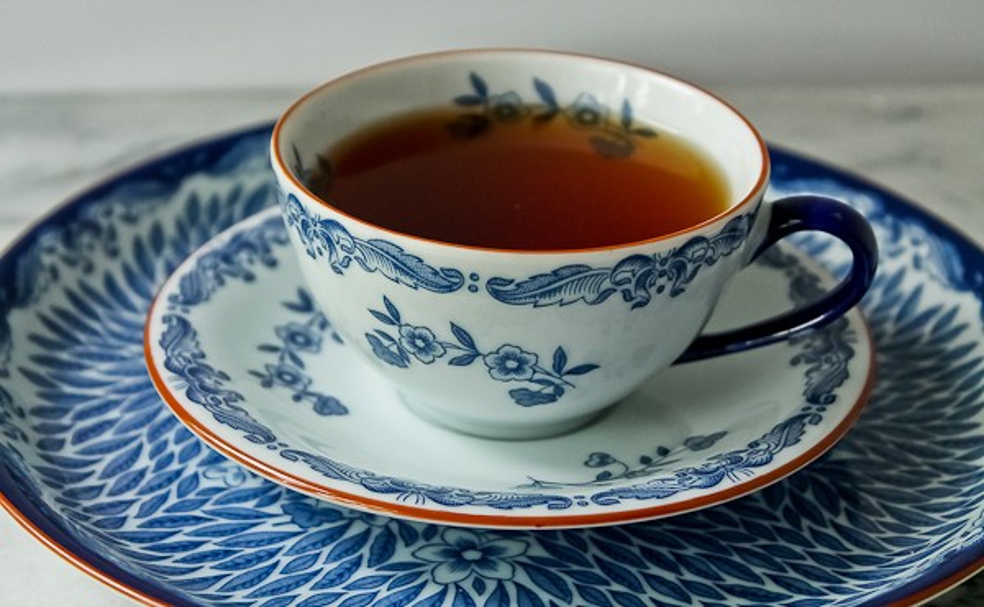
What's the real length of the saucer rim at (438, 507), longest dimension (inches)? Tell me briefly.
Around 5.2 inches, longest side.
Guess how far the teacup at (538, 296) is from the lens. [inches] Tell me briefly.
Approximately 16.4 inches.
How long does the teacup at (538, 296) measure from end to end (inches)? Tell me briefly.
Probably 4.9 inches.
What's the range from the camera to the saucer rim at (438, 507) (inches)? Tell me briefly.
Its depth is about 16.0 inches.
